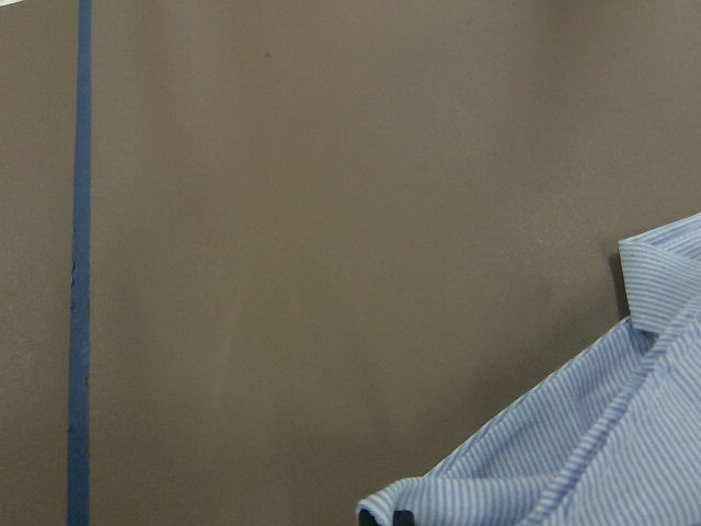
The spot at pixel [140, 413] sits 23.5 centimetres from the camera.
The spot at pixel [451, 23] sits 32.2 centimetres from the camera.
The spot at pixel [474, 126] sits 28.6 centimetres from the camera.
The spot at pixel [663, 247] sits 23.8 centimetres from the camera.
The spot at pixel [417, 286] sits 24.8 centimetres from the camera.
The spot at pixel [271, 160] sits 28.9 centimetres from the camera.
